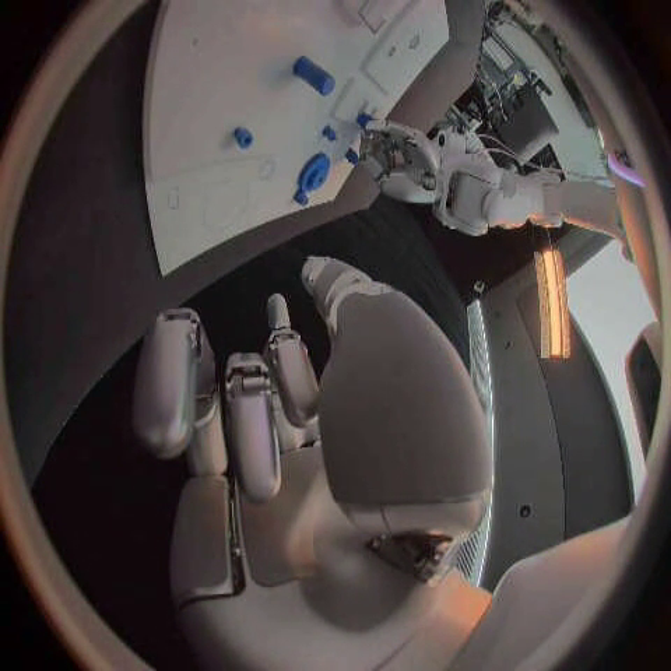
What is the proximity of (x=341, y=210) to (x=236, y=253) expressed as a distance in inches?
15.36

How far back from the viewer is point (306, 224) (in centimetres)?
44.3

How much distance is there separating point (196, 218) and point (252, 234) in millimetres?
139

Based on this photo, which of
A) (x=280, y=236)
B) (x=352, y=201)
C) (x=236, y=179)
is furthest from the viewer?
(x=352, y=201)

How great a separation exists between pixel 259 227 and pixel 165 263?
16.8 cm

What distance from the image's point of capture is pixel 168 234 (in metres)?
0.139

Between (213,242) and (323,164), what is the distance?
0.617ft

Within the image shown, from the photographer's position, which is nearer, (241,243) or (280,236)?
(241,243)

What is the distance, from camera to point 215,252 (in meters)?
0.243

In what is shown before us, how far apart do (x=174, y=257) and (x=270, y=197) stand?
0.147 meters

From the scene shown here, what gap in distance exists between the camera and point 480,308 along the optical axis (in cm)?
234.7

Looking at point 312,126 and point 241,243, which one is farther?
point 241,243

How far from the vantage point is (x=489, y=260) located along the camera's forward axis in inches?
90.64

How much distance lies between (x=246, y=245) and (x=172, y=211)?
178 millimetres

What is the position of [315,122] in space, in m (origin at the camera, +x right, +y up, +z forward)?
(-0.018, 0.211, 0.179)

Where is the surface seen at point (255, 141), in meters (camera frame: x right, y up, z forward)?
(-0.074, 0.153, 0.143)

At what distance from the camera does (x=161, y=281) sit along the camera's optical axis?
178 millimetres

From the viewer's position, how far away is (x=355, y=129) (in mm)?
243

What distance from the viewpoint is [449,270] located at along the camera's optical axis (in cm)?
253.0

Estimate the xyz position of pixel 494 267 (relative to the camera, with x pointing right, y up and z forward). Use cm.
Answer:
(265.8, 87.0, 230.8)

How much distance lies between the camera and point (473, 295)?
2.524 metres

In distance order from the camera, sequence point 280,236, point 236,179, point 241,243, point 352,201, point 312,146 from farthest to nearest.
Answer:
point 352,201
point 280,236
point 241,243
point 312,146
point 236,179
